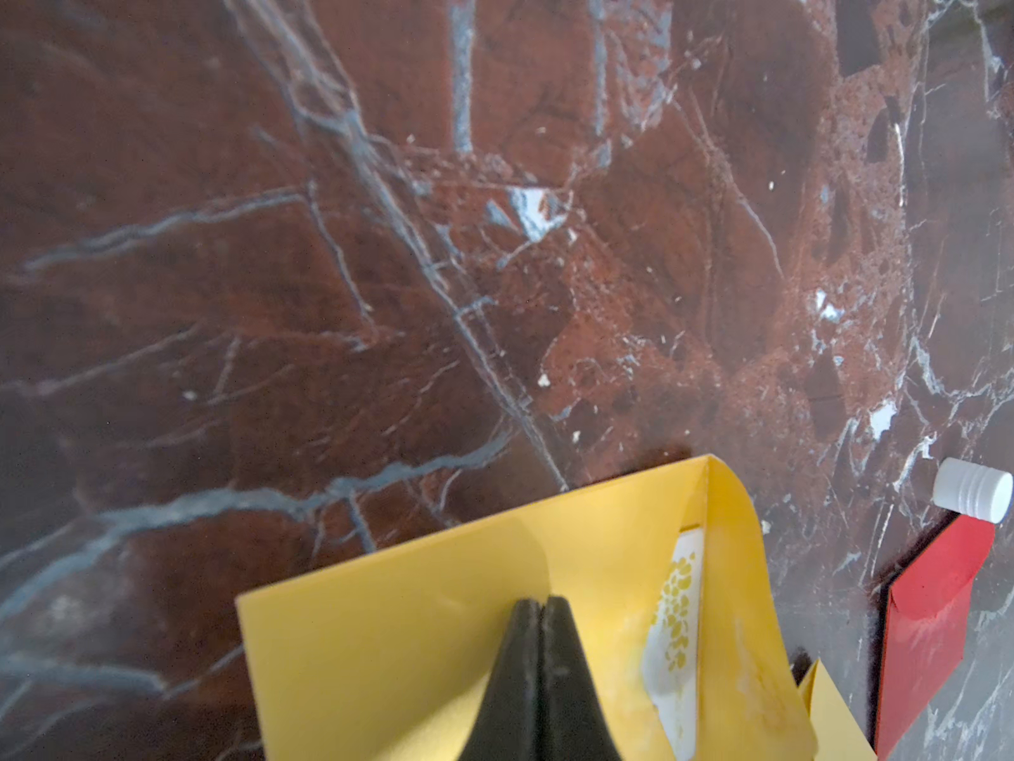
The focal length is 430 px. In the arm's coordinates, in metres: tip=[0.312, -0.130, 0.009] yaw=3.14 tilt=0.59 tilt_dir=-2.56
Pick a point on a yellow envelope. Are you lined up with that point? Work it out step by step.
Yellow envelope: pixel (429, 626)
Where the gripper would land: (530, 607)
Offset right in the image ≈ -0.024 m
Offset up in the image ≈ 0.006 m (measured in the arm's xy plane; from this camera angle, the point appears below the landing spot)
Image right, in the arm's axes = (cos(yaw), sin(yaw)) = (cos(3.14), sin(3.14)) = (-1.000, 0.002)
Image up, in the arm's axes = (-sin(yaw), cos(yaw)) = (-0.002, -1.000)
Move = offset right × image right + offset up × image up = -0.024 × (-1.000, 0.002) + 0.006 × (-0.002, -1.000) = (0.024, -0.006) m
New position = tip + move = (0.312, -0.130) + (0.024, -0.006) = (0.336, -0.136) m
Length of the move = √(0.024² + (-0.006)²) = 0.025 m
Lined up (within 0.02 m)? 0.025 ≥ 0.02, so no
